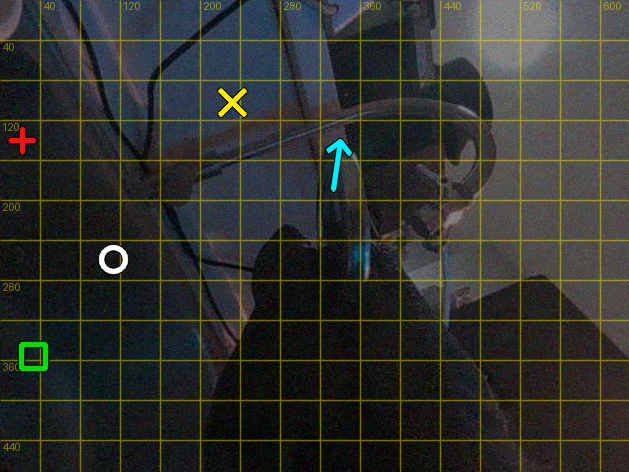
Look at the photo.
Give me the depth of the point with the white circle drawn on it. 20.2 inches
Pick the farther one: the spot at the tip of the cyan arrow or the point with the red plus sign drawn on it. the spot at the tip of the cyan arrow
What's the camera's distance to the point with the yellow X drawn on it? 21.2 inches
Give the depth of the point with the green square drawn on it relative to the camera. 20.4 inches
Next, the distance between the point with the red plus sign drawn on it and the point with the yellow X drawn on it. 8.3 inches
